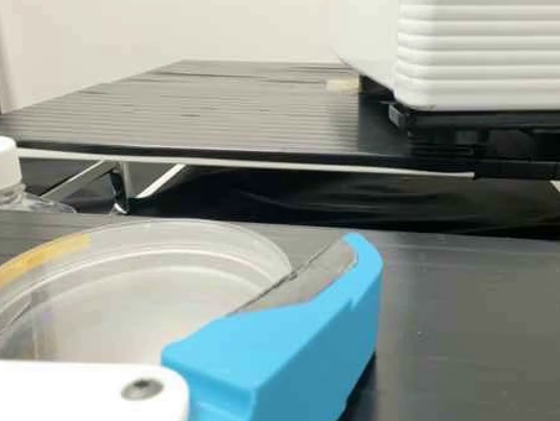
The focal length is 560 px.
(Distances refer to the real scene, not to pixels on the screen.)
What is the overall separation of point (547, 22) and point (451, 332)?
0.20 metres

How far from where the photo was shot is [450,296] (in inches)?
7.83

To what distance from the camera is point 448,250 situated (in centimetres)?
23.3

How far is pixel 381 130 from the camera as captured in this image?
469mm

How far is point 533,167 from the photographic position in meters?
0.38

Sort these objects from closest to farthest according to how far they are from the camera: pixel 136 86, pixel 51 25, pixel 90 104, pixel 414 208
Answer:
pixel 90 104, pixel 136 86, pixel 414 208, pixel 51 25

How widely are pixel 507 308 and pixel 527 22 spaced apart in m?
0.17

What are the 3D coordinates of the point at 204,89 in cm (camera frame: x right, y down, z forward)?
(-9.0, -14.4, 67.1)

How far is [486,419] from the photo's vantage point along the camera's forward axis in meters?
0.14

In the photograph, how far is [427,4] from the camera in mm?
287

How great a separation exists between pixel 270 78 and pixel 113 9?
44.6 cm

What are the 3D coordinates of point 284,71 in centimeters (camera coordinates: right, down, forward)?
(0.8, -21.8, 86.6)

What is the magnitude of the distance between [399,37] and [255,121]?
0.19m

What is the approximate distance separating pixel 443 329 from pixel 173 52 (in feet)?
3.19

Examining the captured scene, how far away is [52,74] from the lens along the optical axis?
3.676 ft

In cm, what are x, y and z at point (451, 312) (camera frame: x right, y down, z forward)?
(5.9, 3.5, 18.9)

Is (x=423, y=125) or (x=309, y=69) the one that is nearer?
(x=423, y=125)

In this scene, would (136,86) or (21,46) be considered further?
(21,46)

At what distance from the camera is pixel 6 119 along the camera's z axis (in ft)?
1.68

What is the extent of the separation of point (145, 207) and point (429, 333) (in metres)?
0.67

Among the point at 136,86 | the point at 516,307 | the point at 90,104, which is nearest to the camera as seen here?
the point at 516,307

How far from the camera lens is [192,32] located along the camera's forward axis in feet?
3.40

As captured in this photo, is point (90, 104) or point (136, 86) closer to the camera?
point (90, 104)
